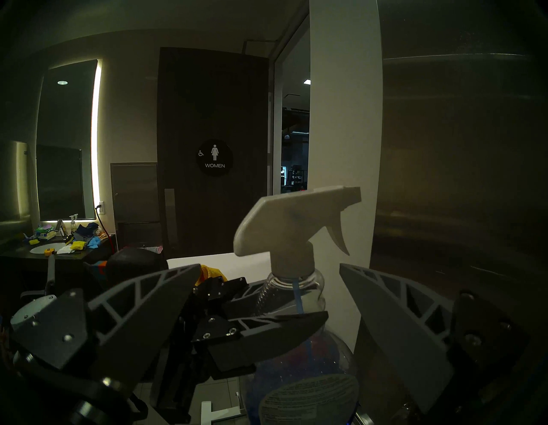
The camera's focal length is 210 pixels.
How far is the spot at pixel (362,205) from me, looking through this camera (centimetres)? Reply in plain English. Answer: I'd estimate 30.4 centimetres.
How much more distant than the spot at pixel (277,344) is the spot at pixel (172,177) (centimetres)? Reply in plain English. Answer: 151.3 centimetres farther.
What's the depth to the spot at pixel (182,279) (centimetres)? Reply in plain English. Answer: 9.1 centimetres from the camera.
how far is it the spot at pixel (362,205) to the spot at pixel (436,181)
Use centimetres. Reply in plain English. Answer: approx 13.9 centimetres
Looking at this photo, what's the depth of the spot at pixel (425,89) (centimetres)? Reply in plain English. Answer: Depth: 16.5 centimetres.
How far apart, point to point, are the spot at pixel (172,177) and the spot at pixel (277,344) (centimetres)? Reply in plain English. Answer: That's roughly 174.6 centimetres.
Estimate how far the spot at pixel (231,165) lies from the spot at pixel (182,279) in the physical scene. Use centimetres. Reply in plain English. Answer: Close to 174.3 centimetres.
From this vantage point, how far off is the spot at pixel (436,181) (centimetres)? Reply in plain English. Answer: Roughly 16.6 centimetres.
